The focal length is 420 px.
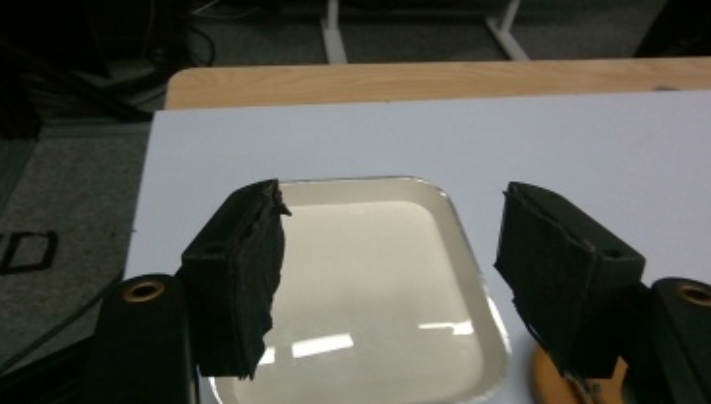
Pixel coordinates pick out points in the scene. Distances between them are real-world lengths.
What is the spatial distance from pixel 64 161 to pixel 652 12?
105.31 inches

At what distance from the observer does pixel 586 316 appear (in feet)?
0.247

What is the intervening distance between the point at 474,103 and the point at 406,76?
0.300 ft

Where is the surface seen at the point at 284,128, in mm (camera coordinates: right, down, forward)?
(-58, -60, 343)

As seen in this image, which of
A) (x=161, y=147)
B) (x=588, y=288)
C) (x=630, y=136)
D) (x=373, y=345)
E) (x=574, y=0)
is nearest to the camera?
(x=588, y=288)

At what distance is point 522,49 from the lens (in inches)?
68.39

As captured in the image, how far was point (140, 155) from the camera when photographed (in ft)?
3.802

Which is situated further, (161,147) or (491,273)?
(161,147)

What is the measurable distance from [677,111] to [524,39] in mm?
1563

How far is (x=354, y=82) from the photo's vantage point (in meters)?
0.434

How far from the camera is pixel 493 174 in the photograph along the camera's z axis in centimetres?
33.0

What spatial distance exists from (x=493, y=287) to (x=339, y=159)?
14.5 cm

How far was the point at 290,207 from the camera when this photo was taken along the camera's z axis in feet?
0.940

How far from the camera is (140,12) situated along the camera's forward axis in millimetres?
1246

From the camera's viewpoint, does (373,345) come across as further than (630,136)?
No

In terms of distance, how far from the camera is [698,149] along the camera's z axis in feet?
1.249

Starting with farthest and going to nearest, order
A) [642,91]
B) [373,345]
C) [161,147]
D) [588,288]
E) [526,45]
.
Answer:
[526,45], [642,91], [161,147], [373,345], [588,288]

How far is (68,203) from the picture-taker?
102.7 cm

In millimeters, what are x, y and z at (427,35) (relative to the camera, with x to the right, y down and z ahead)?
(305, -699, 1757)

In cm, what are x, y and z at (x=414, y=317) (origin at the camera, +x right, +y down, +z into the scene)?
(3.4, 6.7, 24.2)

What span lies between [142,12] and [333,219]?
1288mm

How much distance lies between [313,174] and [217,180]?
0.226 ft

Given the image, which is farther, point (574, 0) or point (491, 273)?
point (574, 0)
